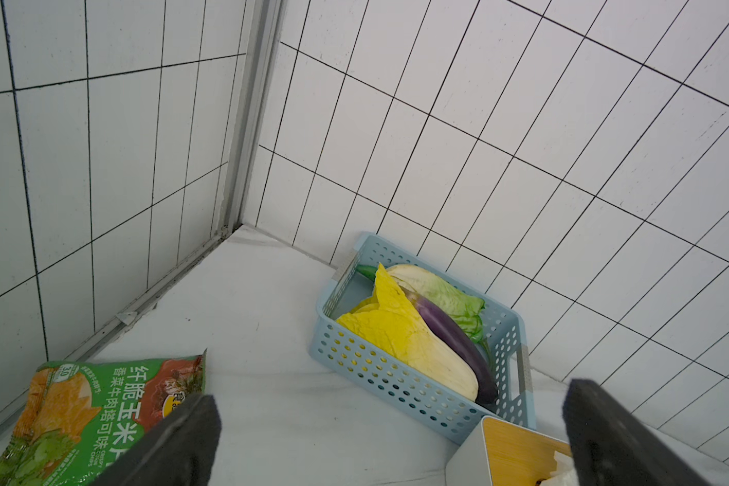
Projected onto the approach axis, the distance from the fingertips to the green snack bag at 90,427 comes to 12.1 cm.
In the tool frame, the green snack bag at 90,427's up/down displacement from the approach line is 19.8 cm down.
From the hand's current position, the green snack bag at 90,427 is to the left.
